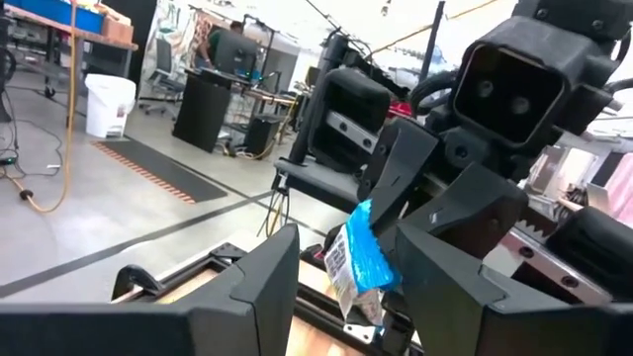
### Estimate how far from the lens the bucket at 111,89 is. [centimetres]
approximately 332.1 cm

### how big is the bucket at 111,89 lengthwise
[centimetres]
approximately 64.1 cm

